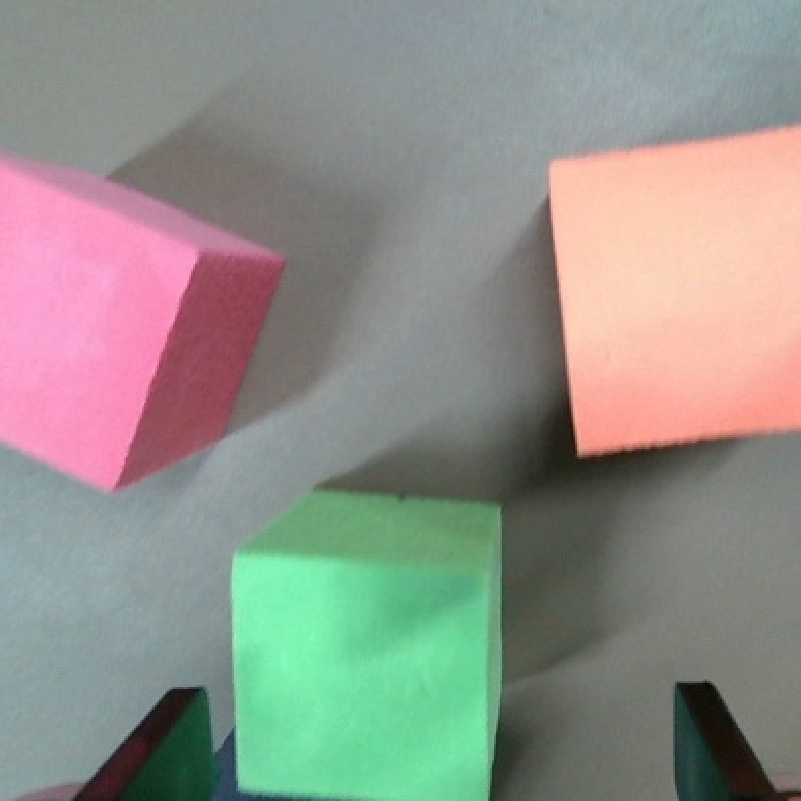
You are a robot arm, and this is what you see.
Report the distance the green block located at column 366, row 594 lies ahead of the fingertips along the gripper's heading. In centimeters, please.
1.5 centimeters
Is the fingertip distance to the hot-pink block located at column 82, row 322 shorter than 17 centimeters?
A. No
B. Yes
B. Yes
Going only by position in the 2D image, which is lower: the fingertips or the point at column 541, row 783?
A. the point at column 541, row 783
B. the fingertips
A. the point at column 541, row 783
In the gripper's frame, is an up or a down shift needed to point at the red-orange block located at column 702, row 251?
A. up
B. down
A. up
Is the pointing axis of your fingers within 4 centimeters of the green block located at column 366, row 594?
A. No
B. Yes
B. Yes
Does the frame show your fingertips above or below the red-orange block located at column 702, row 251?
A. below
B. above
A. below
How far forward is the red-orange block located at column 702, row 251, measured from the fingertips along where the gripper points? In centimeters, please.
0.8 centimeters
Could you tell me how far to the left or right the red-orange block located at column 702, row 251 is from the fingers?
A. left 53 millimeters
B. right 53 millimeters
B. right 53 millimeters
